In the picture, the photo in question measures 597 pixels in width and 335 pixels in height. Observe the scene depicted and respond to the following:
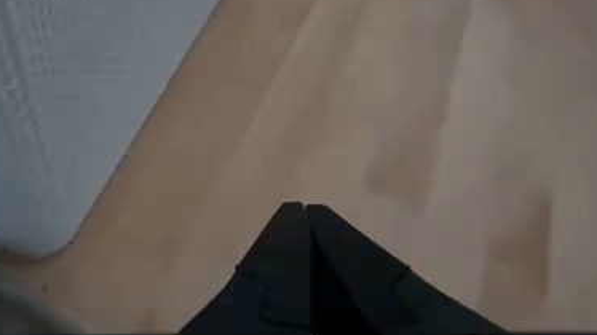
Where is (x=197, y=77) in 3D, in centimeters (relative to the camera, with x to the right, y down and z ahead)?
(-7.2, -6.4, 35.9)

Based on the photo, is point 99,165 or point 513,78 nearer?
point 99,165

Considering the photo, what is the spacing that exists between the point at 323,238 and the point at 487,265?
0.880 ft

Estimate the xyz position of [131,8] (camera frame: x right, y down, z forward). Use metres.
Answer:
(-0.073, -0.069, 0.216)

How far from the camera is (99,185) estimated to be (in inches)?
11.10

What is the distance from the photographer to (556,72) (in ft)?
1.496

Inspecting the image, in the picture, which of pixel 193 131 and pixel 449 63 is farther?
pixel 449 63

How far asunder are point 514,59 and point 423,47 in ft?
0.276

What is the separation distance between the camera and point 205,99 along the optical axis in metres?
0.350

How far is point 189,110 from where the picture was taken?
0.341 meters

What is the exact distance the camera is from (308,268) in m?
0.077

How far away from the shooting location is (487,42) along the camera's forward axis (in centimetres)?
46.0

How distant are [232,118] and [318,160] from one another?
64 mm

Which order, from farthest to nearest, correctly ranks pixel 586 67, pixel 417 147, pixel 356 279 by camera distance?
pixel 586 67, pixel 417 147, pixel 356 279

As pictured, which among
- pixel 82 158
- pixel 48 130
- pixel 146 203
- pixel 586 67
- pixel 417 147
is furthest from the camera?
pixel 586 67

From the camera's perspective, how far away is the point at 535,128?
409 mm

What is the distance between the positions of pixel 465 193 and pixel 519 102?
0.116 m

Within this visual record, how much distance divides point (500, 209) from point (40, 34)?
11.96 inches

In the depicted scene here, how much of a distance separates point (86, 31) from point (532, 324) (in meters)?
0.286

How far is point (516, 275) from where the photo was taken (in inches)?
12.96

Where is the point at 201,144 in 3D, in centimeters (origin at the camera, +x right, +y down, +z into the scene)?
(-6.2, -1.5, 32.8)

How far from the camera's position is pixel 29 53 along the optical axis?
14.7cm

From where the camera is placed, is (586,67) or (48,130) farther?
(586,67)
